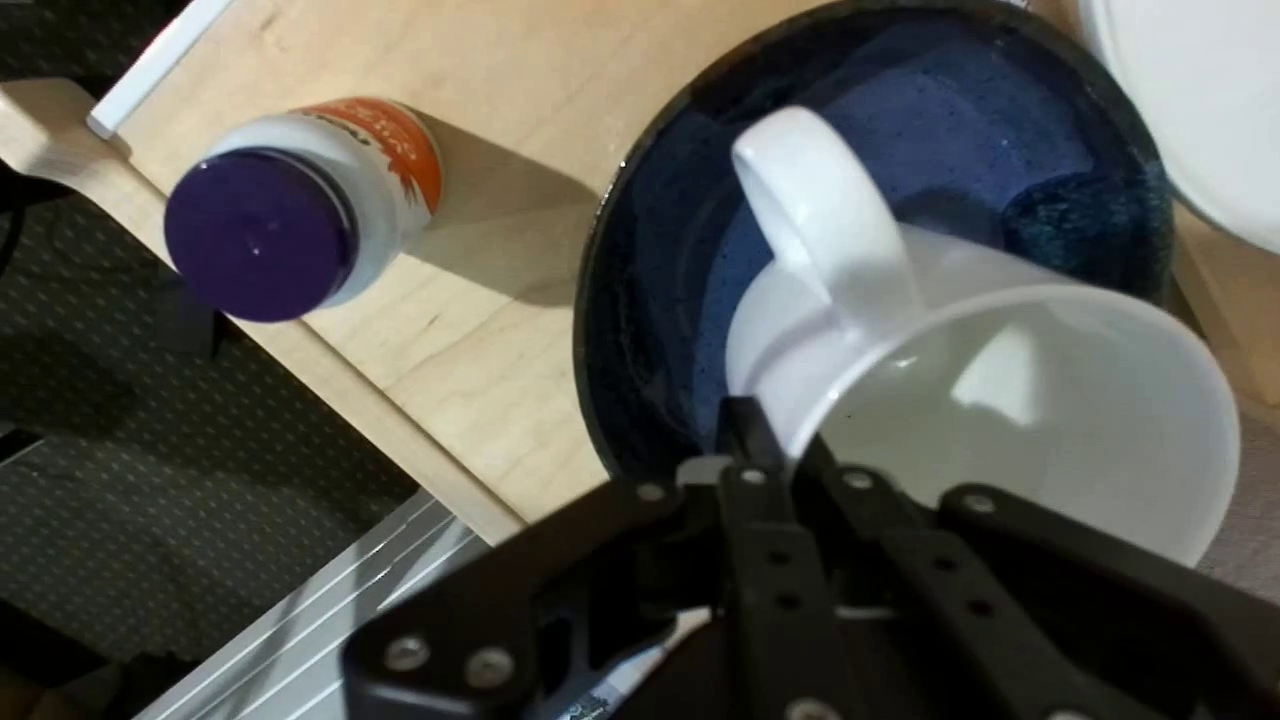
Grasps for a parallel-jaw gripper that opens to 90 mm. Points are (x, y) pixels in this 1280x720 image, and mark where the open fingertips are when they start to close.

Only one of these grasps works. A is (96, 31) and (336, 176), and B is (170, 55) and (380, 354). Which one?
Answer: B

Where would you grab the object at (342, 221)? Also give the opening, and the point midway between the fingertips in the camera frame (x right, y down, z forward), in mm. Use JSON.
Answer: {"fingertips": [[213, 79], [396, 312]], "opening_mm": 71, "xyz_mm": [-86, -42, 193]}

